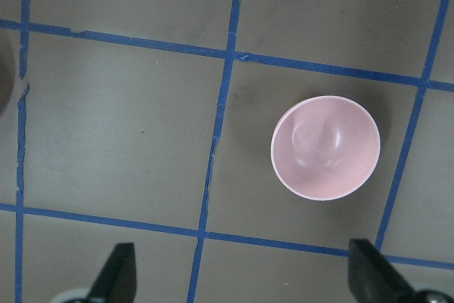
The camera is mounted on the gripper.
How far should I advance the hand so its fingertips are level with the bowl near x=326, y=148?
About 279 millimetres.
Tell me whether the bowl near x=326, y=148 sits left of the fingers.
no
